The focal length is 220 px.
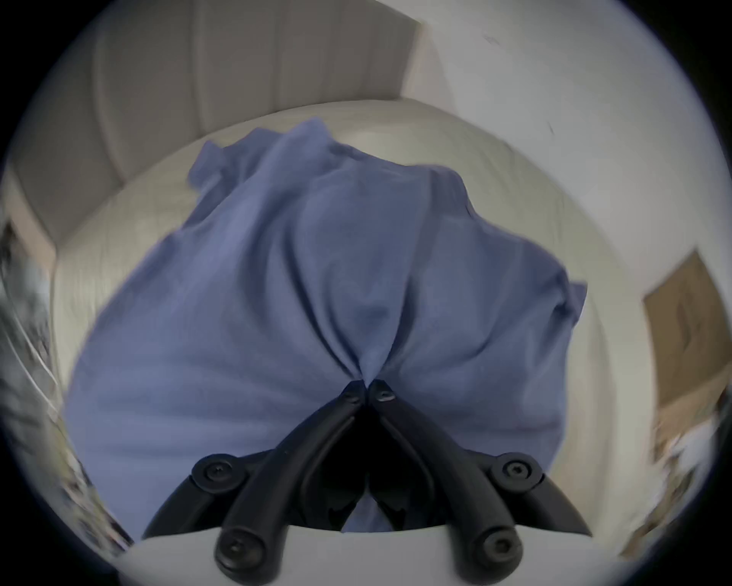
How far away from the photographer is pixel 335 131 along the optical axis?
264mm

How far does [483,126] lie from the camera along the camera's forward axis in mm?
605

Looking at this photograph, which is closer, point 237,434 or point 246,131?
point 237,434

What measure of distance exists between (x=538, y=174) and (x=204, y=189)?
3.084 ft

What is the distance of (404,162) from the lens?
9.29 inches

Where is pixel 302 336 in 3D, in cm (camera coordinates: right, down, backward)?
(-3.9, 2.6, -12.7)

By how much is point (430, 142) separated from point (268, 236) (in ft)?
1.146

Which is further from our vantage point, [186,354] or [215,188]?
[215,188]

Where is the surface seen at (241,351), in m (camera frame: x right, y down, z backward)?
(-0.076, 0.035, -0.115)

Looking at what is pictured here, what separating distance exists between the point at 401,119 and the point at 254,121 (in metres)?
0.315

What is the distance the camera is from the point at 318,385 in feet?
0.387

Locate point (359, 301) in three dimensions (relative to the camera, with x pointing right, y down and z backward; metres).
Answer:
(-0.005, 0.005, -0.140)

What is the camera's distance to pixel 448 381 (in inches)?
5.20

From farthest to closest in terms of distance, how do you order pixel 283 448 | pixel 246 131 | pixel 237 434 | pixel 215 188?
pixel 246 131
pixel 215 188
pixel 237 434
pixel 283 448

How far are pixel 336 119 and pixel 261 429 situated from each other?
0.437 meters

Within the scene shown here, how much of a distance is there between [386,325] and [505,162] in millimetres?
585

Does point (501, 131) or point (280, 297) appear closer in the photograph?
point (280, 297)

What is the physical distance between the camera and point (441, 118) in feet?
1.795

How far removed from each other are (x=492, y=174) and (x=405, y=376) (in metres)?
0.385

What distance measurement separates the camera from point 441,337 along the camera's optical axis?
0.137 metres

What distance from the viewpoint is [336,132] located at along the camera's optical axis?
260mm

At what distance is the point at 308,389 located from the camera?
0.116 meters

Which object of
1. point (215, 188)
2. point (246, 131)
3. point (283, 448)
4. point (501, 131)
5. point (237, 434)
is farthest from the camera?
point (501, 131)
